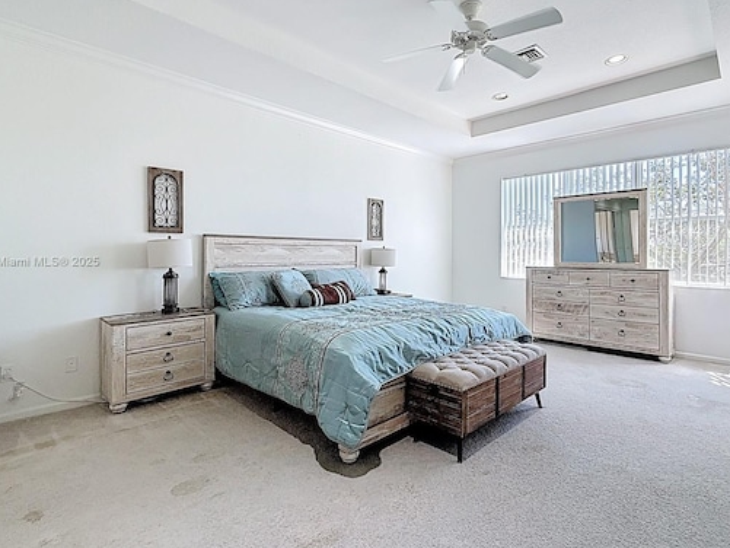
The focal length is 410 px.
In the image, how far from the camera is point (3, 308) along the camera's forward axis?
3.03m

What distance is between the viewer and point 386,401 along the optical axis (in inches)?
100

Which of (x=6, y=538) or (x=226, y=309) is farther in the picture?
(x=226, y=309)

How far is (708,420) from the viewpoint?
2.91 metres

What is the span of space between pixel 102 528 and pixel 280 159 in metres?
3.64

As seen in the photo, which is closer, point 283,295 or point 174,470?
point 174,470

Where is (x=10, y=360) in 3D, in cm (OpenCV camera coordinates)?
(-254, 62, 307)

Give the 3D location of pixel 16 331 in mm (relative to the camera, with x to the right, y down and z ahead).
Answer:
(-2523, 411, 3086)

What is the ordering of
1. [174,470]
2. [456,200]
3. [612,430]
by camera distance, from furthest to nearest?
1. [456,200]
2. [612,430]
3. [174,470]

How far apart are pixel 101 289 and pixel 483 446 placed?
3173mm

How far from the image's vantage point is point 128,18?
277 centimetres

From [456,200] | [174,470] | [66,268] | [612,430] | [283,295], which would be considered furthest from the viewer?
[456,200]

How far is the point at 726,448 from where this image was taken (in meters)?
2.50

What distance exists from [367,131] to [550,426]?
13.0 feet

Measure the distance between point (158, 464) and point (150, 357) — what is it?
110 cm

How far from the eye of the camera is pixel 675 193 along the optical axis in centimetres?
457

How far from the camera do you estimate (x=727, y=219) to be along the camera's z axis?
4.23 metres

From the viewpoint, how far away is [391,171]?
19.3 ft

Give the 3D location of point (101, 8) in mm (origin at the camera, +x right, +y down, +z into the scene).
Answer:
(-1707, -1732, 2674)

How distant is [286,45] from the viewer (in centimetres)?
336

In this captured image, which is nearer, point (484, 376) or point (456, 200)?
point (484, 376)

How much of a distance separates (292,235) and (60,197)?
85.1 inches

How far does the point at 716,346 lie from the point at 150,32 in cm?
610
